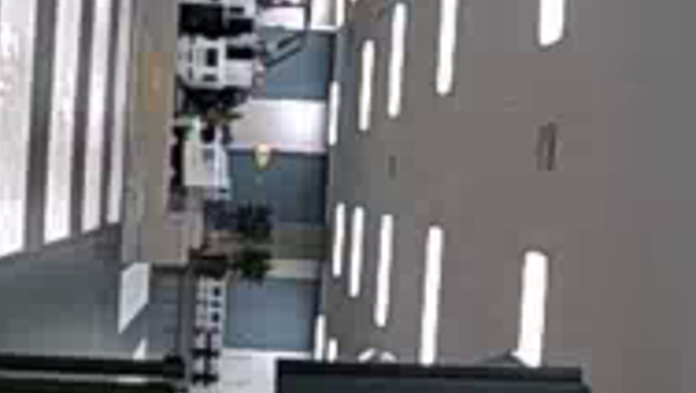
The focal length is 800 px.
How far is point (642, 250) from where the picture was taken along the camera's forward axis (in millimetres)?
3259

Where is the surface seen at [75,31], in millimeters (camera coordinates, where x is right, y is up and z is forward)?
(-1501, 909, 4265)

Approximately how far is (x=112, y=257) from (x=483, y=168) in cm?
261.1

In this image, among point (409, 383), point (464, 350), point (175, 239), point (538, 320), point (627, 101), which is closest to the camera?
point (409, 383)

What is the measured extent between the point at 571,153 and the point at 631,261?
78.8cm

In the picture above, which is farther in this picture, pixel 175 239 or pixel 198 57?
pixel 198 57

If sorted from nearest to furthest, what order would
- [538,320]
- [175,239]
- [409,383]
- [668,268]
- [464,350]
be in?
[409,383] → [668,268] → [538,320] → [464,350] → [175,239]

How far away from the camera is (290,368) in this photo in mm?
1747

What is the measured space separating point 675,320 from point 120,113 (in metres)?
3.989

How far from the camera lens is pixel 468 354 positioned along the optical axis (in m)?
5.317

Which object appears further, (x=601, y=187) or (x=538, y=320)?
(x=538, y=320)

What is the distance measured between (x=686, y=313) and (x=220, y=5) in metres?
5.345

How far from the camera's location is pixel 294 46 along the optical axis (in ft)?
30.260

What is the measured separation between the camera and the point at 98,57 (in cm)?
480.0

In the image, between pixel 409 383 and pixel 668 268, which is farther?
pixel 668 268

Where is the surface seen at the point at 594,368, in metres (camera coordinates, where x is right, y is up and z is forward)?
(1.055, -0.751, 3.632)

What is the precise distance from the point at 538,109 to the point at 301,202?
212.51 inches

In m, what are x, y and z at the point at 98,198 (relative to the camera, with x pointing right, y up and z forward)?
(-1.588, -0.011, 4.934)

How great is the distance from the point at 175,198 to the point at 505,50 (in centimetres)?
350.9

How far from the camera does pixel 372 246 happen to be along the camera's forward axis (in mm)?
8215

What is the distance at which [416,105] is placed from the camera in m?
7.272

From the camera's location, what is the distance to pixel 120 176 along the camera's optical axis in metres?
5.736

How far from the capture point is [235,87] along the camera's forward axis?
737.1 centimetres
